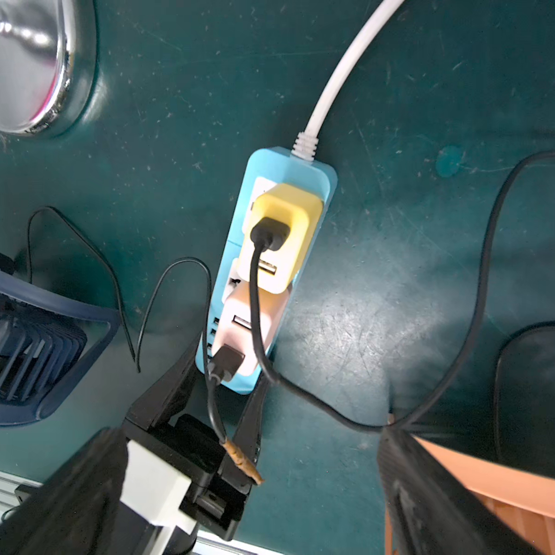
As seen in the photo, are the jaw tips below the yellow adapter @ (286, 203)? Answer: Yes.
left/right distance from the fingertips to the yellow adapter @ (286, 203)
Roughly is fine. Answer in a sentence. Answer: Lining my fingers up with the yellow adapter @ (286, 203) takes a sideways move of 0.02 meters to the right.
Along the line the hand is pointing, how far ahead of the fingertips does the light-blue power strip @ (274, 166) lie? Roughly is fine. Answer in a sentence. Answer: In the gripper's forward direction, the gap from the tips to the light-blue power strip @ (274, 166) measures 0.11 meters.
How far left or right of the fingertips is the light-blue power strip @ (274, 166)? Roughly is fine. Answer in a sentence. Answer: The side-to-side move that centers the gripper on the light-blue power strip @ (274, 166) is 0.02 meters to the right.
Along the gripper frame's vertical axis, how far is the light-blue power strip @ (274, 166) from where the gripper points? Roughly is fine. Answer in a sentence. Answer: In the end effector's frame, the vertical correction needed to align with the light-blue power strip @ (274, 166) is 0.06 meters up.
